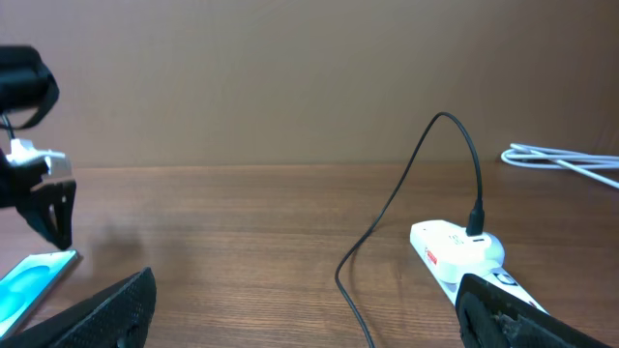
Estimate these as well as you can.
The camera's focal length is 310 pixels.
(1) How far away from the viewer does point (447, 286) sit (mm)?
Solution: Estimated at 305 mm.
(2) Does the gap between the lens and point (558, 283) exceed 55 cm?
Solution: no
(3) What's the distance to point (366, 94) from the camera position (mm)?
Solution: About 568 mm.
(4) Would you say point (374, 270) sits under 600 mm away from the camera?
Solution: yes
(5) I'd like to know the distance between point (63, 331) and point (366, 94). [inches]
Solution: I'd say 22.0 in.
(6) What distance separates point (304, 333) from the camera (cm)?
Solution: 28.8 cm, roughly.
